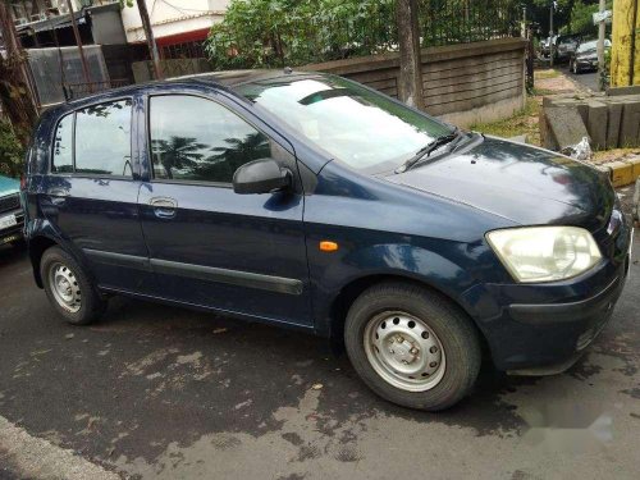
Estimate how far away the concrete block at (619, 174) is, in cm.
603.1
